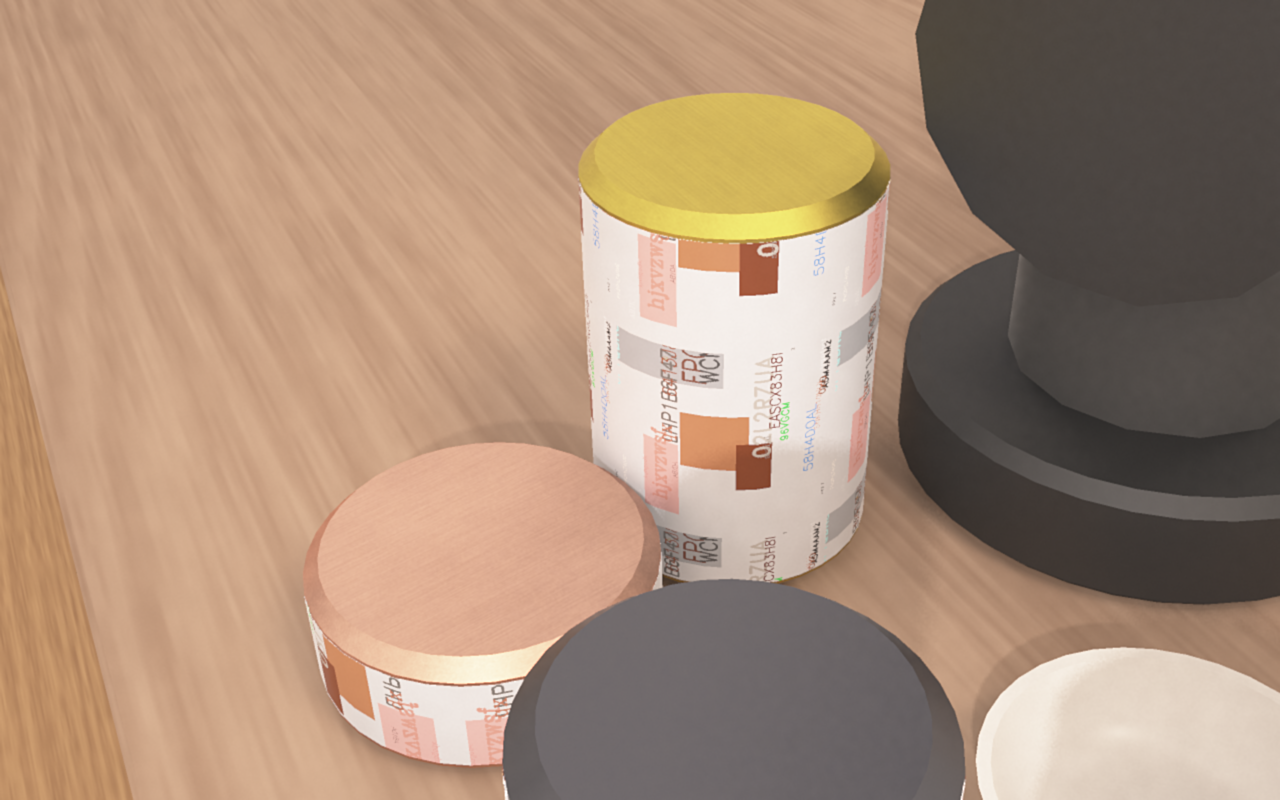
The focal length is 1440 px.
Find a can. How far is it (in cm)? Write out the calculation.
Pixel: (465, 588)
Opposite edges: (344, 718), (578, 458)
Span in pixels = √((578 - 344)² + (718 - 458)²) = 350 px
Physical span ≈ 8.5 cm
Depth = focal length · physical span / span in pixels = 1440 · 8.5 / 350 = 35.0 cm
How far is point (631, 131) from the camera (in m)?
0.35
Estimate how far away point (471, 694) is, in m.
0.31
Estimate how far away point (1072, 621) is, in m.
0.36
